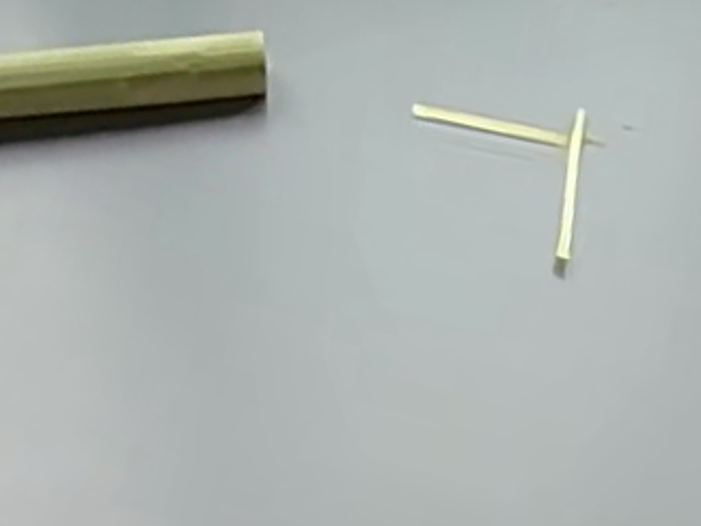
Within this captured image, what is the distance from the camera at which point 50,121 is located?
366mm

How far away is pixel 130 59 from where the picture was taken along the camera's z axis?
0.35 meters

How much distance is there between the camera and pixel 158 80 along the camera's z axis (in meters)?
0.36

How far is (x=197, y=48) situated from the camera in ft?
1.18

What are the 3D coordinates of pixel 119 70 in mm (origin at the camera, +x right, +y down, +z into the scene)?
(-66, -55, 355)

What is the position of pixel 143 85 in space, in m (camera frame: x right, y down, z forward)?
(-0.060, -0.051, 0.359)

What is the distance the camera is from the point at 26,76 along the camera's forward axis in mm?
353

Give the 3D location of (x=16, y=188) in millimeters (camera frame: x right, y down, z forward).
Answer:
(-96, -21, 356)

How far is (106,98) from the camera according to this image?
35.9cm

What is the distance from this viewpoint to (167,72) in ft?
1.18

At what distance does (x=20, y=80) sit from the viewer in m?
0.35

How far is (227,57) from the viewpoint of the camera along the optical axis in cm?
36.1
